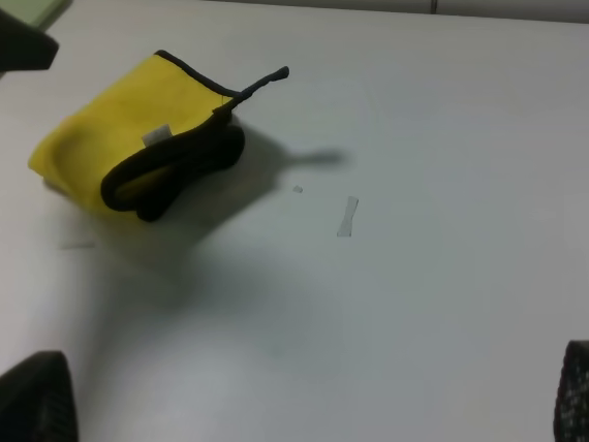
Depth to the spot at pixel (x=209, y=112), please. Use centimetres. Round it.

Looks like 46 cm.

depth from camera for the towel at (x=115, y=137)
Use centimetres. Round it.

45 cm from the camera.

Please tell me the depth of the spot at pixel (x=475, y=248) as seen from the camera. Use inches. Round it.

It's about 16 in away.

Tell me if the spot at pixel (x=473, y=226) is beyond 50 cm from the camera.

no

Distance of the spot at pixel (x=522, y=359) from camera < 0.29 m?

no

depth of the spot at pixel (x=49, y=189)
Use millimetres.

It's 499 mm away.

